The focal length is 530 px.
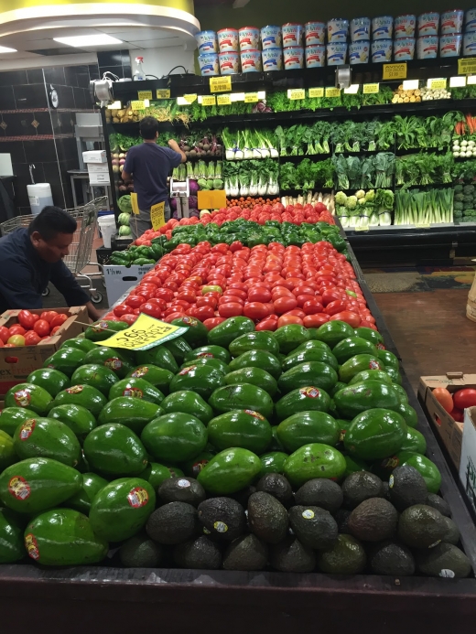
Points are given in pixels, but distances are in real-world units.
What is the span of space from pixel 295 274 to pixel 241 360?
1.54m

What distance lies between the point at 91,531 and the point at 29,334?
225cm

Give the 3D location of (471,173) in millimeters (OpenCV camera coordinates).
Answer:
(3244, -1994, 7309)

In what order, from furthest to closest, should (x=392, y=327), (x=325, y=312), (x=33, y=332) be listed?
(x=392, y=327)
(x=33, y=332)
(x=325, y=312)

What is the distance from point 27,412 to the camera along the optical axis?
1.61m

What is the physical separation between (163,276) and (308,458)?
8.08ft

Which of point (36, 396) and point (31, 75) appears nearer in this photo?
point (36, 396)

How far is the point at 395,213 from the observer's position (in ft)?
24.7

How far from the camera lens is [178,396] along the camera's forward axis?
1616mm

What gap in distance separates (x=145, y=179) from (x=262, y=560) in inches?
241

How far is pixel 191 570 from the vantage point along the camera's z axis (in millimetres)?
1242

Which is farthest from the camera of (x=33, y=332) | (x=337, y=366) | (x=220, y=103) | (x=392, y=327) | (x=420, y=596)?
(x=220, y=103)

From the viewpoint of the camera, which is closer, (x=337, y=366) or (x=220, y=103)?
(x=337, y=366)

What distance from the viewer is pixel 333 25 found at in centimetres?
662

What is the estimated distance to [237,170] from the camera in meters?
7.56

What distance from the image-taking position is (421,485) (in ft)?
4.22

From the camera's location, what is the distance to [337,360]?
2.00 m

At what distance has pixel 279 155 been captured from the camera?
7473 mm

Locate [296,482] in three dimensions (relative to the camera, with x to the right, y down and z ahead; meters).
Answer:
(0.15, 0.43, 1.37)

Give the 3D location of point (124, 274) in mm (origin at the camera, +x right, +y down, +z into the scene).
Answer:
(-1016, -384, 4699)

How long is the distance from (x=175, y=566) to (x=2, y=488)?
47 cm

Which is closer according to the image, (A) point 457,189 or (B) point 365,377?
(B) point 365,377

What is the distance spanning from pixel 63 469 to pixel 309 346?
39.5 inches
